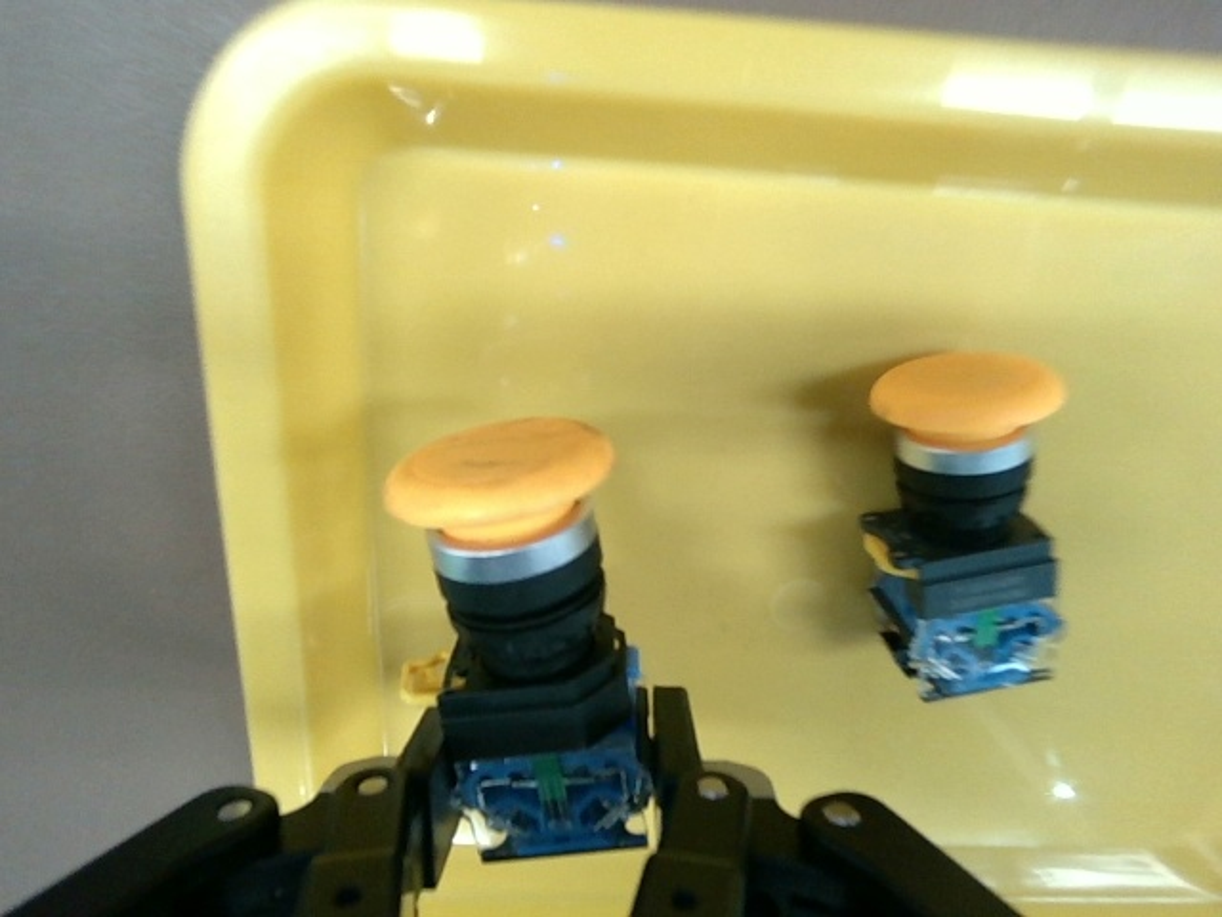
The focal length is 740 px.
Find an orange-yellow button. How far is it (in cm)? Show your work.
Location: (499, 486)
Opposite edges: (384, 501), (609, 469)
Size in pixels = √((609 − 384)² + (501 − 469)²) = 227 px
True size ≈ 4.1 cm
Depth = focal length × true size ÷ size in pixels = 740 × 4.1 ÷ 227 = 13.4 cm
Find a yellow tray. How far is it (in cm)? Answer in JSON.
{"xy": [669, 230], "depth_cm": 17.0}
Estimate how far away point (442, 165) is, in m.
0.162
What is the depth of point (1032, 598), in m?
0.171
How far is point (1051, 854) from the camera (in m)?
0.245
